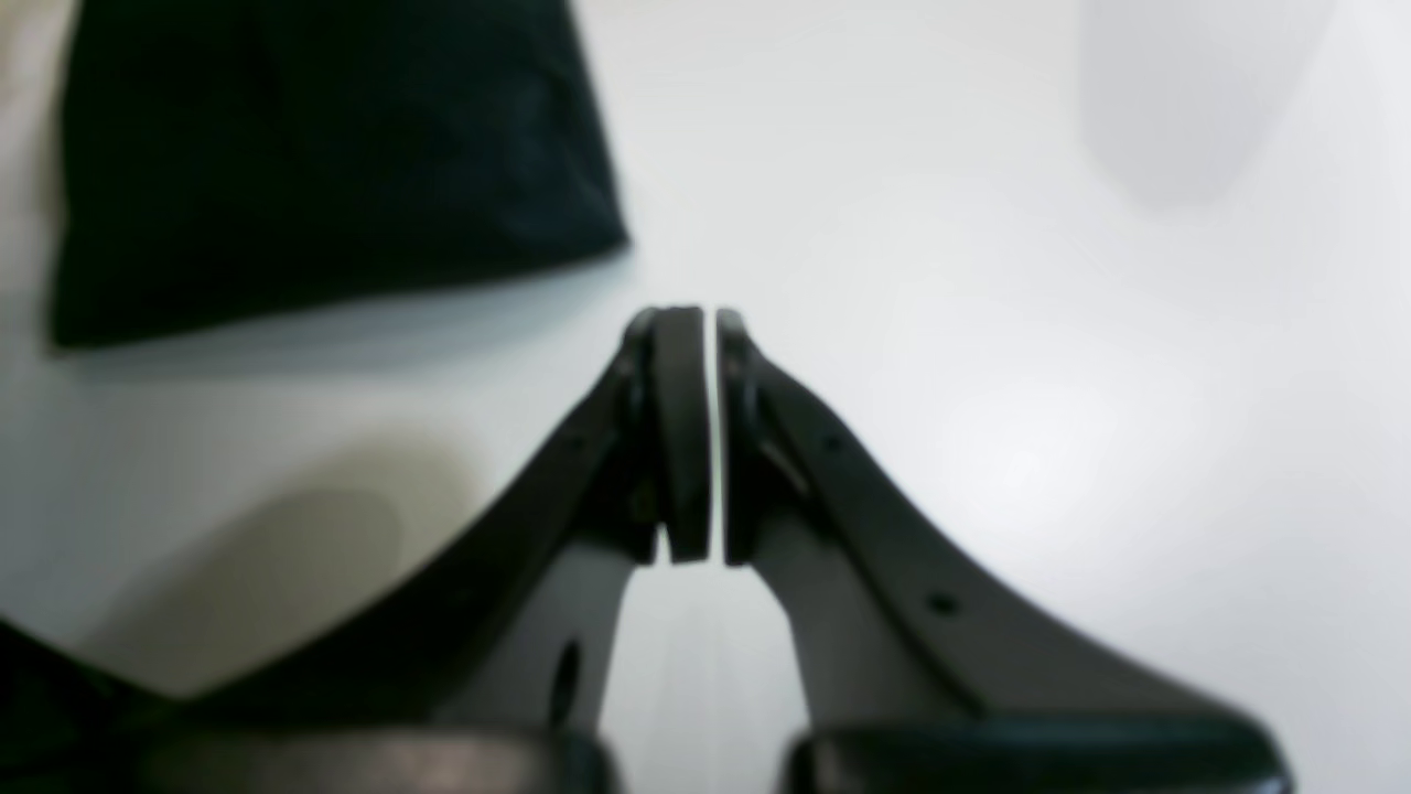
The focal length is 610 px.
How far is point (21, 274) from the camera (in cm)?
17.5
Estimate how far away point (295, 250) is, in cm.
18.4
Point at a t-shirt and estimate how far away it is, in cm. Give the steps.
Pixel: (332, 156)
Opposite edges: (63, 174), (611, 174)
Apparent size = 611 − 63 = 548 px
Physical size ≈ 16.9 cm
Distance = focal length × physical size / apparent size = 610 × 16.9 / 548 = 18.8 cm
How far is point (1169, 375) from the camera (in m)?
0.21
